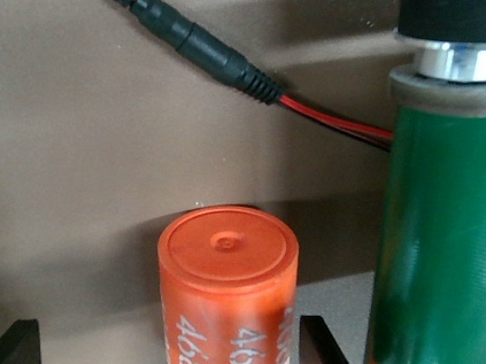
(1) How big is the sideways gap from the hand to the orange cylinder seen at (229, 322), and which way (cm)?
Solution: right 1.9
